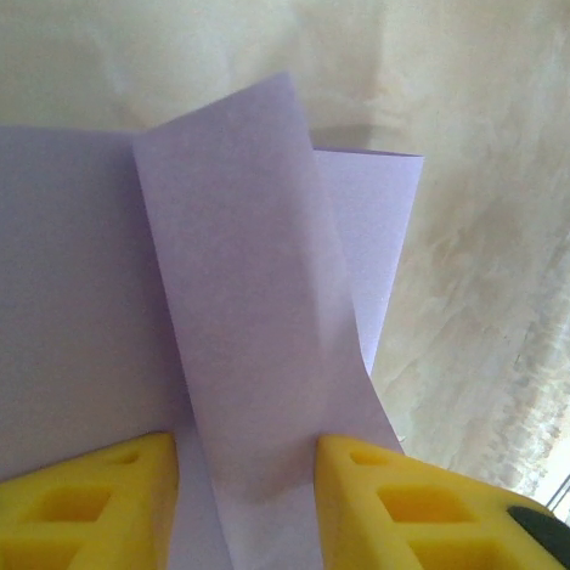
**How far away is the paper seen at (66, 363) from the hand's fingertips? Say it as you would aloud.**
four centimetres

